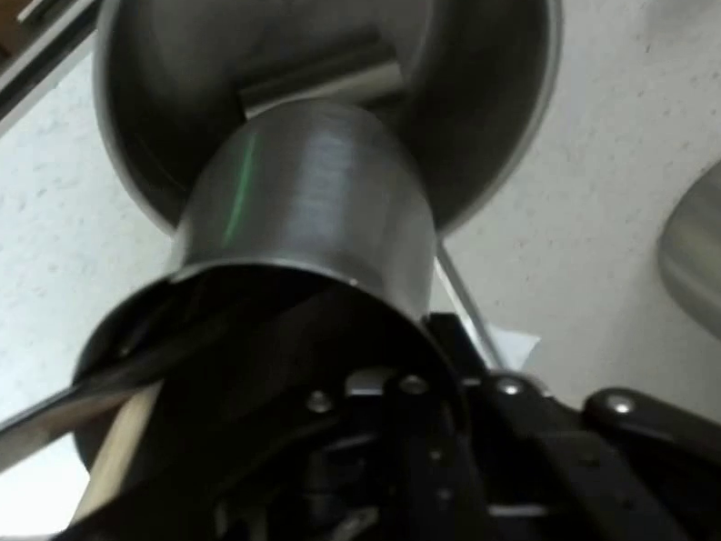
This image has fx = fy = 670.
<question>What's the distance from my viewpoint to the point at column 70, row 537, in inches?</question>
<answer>around 3.3 inches</answer>
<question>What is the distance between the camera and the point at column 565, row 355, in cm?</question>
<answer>around 54.0 centimetres</answer>
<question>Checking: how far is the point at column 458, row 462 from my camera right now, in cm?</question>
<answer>around 9.8 centimetres</answer>
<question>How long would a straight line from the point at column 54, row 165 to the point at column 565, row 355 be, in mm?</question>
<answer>around 398 millimetres</answer>
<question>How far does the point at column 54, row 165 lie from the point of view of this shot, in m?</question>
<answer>around 0.337 metres</answer>
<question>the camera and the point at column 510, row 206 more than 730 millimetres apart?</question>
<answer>no</answer>
